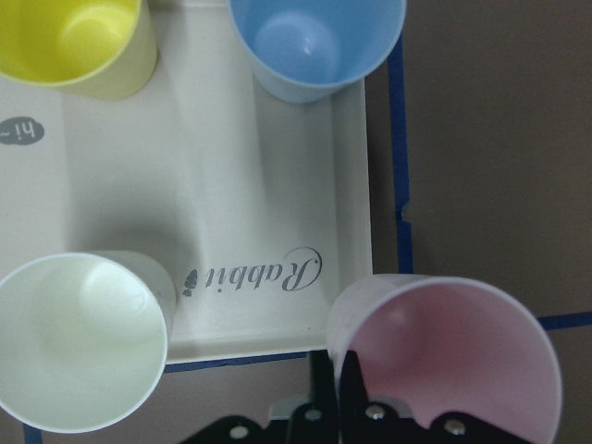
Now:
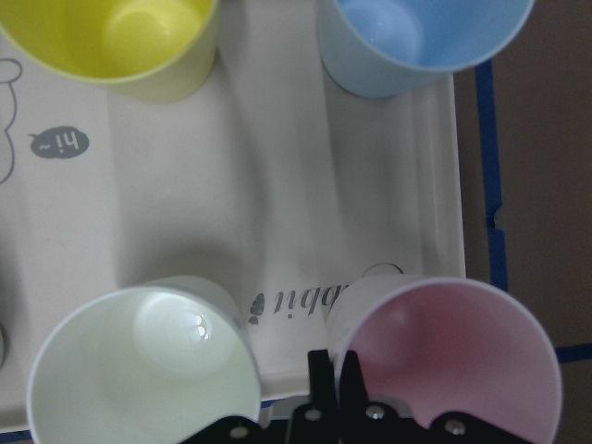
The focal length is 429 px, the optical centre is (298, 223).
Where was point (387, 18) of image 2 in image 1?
[310, 33]
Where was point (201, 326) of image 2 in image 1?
[139, 296]
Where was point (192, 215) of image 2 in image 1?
[135, 199]
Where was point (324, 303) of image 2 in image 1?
[250, 280]
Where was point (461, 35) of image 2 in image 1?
[359, 54]
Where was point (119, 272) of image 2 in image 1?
[68, 246]
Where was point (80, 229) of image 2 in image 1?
[35, 208]
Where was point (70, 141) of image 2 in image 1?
[28, 130]
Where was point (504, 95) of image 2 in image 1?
[414, 105]
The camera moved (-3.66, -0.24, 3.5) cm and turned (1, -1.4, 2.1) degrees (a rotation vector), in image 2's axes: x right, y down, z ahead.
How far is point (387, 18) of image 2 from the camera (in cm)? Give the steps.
In image 1: (310, 33)
Lens distortion: small
With the camera's turn undone = (310, 33) rotated by (-1, 1.4, -2.1) degrees = (314, 41)
Shift in x = 314 - 387 = -73 px
Pixels from centre = 314 - 298 = 16 px
Depth = (focal length * move right - pixels from centre * move ahead) / shift = (429 * (-3.66) - 16 * 3.5) / (-73) = (-1570.14 - 56) / (-73) = -1626.14 / (-73) = 22.3 cm
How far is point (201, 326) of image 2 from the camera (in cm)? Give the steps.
In image 1: (139, 296)
Lens distortion: small
With the camera's turn undone = (139, 296) rotated by (-1, 1.4, -2.1) degrees = (153, 309)
Shift in x = 153 - 201 = -48 px
Pixels from centre = 153 - 298 = -145 px
Depth = (focal length * move right - pixels from centre * move ahead) / shift = (429 * (-3.66) - (-145) * 3.5) / (-48) = (-1570.14 - (-507.5)) / (-48) = -1062.64 / (-48) = 22.1 cm
